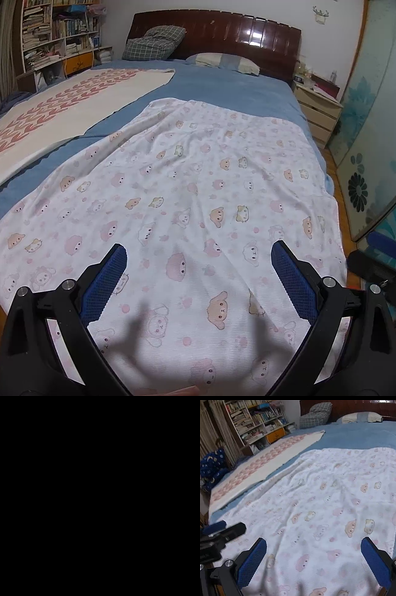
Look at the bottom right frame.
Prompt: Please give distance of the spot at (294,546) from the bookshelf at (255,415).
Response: 257.5 centimeters

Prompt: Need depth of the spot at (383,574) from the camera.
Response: 5.5 centimeters

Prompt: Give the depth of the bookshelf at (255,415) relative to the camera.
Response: 188.0 centimeters

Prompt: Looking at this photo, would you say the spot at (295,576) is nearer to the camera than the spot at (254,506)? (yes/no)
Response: yes

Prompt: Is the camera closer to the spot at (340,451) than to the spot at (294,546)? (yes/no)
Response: no

